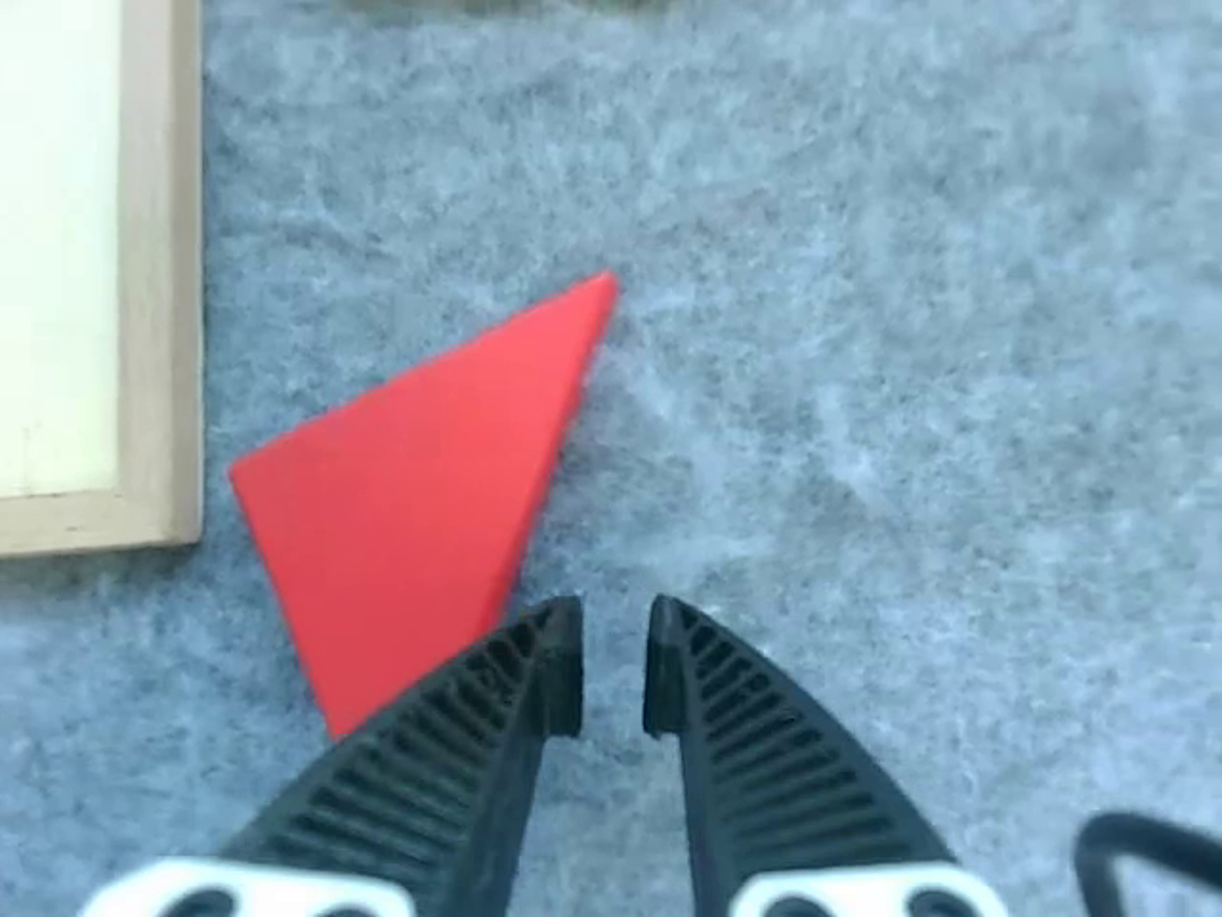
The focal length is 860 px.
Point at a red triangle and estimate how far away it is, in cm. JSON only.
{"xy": [392, 507], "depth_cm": 13.5}
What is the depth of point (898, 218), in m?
0.144
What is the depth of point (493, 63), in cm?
15.4
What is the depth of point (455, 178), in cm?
15.1
